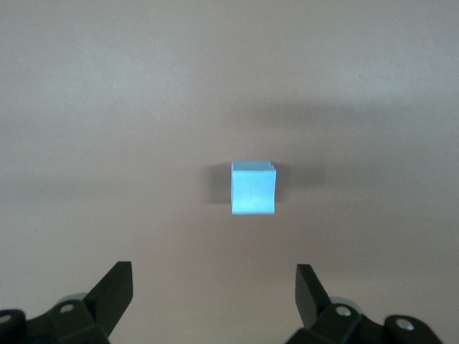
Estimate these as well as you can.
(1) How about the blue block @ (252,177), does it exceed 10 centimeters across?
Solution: Nope.
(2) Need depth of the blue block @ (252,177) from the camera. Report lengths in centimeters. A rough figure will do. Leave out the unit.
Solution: 37
